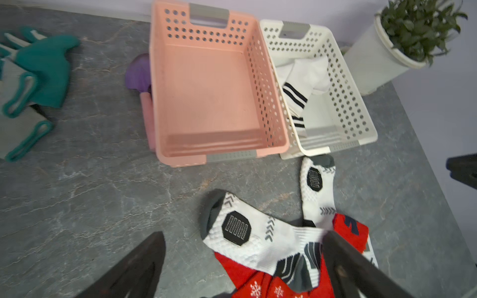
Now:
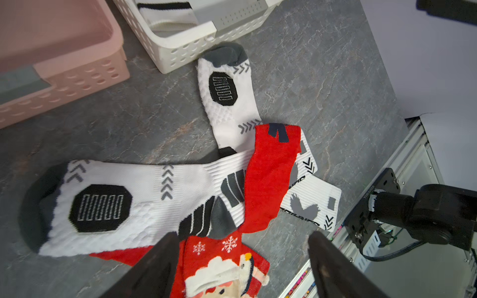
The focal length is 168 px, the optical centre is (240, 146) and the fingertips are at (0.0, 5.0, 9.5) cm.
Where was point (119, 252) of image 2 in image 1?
[234, 264]
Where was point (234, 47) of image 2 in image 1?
[328, 157]
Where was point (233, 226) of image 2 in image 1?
[309, 284]
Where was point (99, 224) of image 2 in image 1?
[234, 237]
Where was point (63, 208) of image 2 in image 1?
[220, 218]
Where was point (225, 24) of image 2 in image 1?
[335, 149]
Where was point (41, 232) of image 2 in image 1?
[206, 228]
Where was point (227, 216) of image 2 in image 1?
[306, 274]
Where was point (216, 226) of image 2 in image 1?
[297, 278]
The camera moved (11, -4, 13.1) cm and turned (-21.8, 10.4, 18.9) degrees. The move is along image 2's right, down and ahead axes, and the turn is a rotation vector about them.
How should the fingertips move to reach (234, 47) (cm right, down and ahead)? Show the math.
Same point in image 1: (328, 157)
Lens distortion: small
Corrected for the turn = (328, 157) rotated by (21.8, -10.4, -18.9) degrees = (286, 69)
Disparity in x = 286 - 234 = 52 px
Pixels from centre = 286 - 240 = 46 px
Depth = (focal length × move right - pixels from centre × move ahead) / disparity = (168 × 11 - 46 × 13.1) / 52 = (1848 - 602.6) / 52 = 1245.4 / 52 = 24.0 cm
Right of the camera ≈ -0.9 cm
Down from the camera ≈ -13.3 cm
From the fingertips = (right, down, depth) - fingertips = (-0.9, -13.3, 24.0) - (0.0, 5.0, 9.5) = (-0.9, -18.3, 14.5) cm
Between the fingers? no
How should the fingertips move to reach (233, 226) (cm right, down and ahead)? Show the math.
Same point in image 1: (309, 284)
Lens distortion: small
Corrected for the turn = (309, 284) rotated by (21.8, -10.4, -18.9) degrees = (290, 178)
Disparity in x = 290 - 233 = 57 px
Pixels from centre = 290 - 240 = 50 px
Depth = (focal length × move right - pixels from centre × move ahead) / disparity = (168 × 11 - 50 × 13.1) / 57 = (1848 - 655) / 57 = 1193 / 57 = 20.9 cm
Right of the camera ≈ -0.9 cm
Down from the camera ≈ 9.2 cm
From the fingertips = (right, down, depth) - fingertips = (-0.9, 9.2, 20.9) - (0.0, 5.0, 9.5) = (-0.9, 4.2, 11.4) cm
Between the fingers? no
